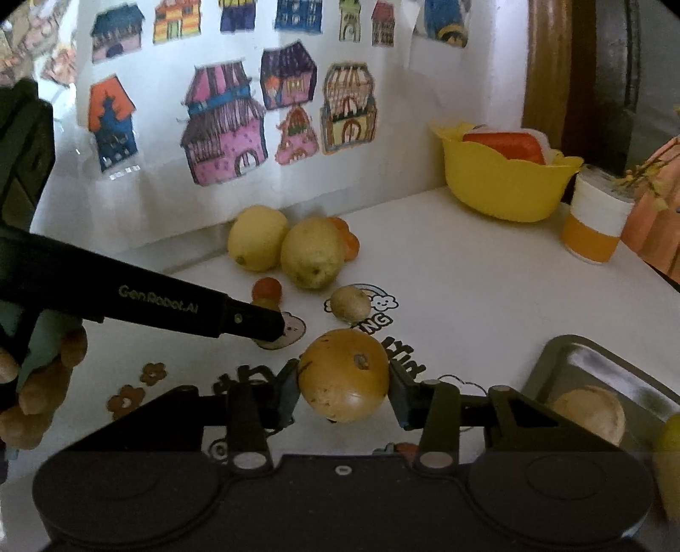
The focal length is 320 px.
Q: What's the spatial distance between the yellow-banded cup @ 597,217 and the spot at 122,90 (millimeters)? No need to be exact. Just the number.
A: 489
Q: Ranking the spot at 129,169 and the spot at 196,256 by distance from the camera, which comes out farther?
A: spot at 196,256
Q: Which is closest to the camera between the spot at 586,237 and the spot at 200,167?
A: spot at 200,167
Q: quick check: the yellow-banded cup @ 597,217 or the spot at 122,90 closer to cam?
A: spot at 122,90
